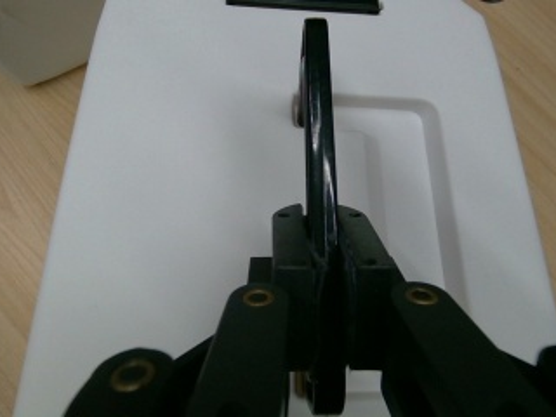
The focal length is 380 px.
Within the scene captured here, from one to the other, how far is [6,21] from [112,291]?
16.5 centimetres

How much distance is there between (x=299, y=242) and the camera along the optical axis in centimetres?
8.7

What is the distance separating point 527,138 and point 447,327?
282mm

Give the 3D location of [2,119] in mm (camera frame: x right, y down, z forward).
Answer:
(-184, -60, 253)

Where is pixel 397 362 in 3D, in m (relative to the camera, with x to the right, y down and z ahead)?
(0.022, 0.028, 0.068)

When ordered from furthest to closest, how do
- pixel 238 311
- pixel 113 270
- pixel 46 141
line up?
1. pixel 46 141
2. pixel 113 270
3. pixel 238 311

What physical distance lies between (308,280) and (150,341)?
89mm

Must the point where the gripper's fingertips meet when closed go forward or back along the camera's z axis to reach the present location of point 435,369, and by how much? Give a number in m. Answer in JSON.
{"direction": "back", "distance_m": 0.059}

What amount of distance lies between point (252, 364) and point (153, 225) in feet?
0.40

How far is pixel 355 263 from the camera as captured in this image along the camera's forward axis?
0.08 m

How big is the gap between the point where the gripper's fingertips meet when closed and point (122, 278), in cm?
8.5

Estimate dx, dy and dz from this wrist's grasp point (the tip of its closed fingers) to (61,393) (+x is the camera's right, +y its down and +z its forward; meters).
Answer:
(-0.082, 0.054, 0.012)

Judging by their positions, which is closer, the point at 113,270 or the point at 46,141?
the point at 113,270

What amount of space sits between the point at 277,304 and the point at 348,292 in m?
0.02

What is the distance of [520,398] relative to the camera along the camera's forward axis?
47 mm

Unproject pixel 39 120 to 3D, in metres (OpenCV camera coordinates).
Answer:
(-0.160, -0.059, 0.255)

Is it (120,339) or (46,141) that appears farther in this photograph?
(46,141)

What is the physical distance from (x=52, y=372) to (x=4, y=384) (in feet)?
0.42

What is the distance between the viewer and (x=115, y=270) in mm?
152

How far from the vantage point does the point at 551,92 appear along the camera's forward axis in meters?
0.29

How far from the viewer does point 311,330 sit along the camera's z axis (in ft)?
0.25

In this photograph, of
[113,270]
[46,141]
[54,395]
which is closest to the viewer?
[54,395]

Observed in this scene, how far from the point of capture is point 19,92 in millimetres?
258

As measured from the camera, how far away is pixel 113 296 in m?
0.15

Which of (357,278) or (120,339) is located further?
(120,339)

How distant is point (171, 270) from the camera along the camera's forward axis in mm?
156

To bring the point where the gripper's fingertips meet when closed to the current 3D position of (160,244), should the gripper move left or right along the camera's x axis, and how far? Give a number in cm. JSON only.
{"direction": "left", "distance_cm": 6.0}
